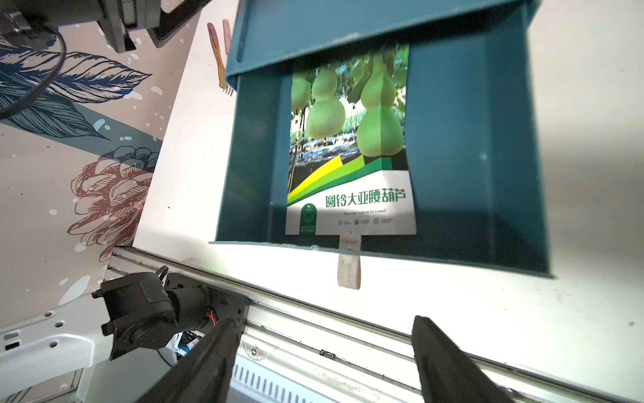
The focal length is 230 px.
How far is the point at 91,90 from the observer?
483 millimetres

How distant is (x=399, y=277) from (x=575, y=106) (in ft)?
0.933

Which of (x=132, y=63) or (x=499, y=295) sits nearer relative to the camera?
(x=499, y=295)

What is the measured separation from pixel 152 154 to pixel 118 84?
0.161m

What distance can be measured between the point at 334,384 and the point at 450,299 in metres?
0.185

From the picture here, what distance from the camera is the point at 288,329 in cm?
34.3

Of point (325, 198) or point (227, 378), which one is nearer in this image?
point (227, 378)

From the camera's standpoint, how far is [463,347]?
0.261 meters

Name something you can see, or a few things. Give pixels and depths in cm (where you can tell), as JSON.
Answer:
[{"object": "drawer", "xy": [453, 139]}, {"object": "cabinet", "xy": [349, 28], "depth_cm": 12.0}, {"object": "rail", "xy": [349, 331], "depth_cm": 31.1}]

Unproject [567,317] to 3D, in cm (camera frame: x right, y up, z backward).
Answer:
(25.5, -11.5, -23.4)

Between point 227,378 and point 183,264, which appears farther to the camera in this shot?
point 183,264

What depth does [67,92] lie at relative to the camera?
45.4 centimetres

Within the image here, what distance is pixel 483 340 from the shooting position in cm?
25.6

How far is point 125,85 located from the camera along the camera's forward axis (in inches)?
21.00

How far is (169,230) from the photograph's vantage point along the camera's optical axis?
1.602 feet

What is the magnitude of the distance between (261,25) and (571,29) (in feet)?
1.294

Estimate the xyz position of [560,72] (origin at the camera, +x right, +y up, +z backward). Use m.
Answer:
(0.297, 0.148, -0.281)

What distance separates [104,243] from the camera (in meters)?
0.538
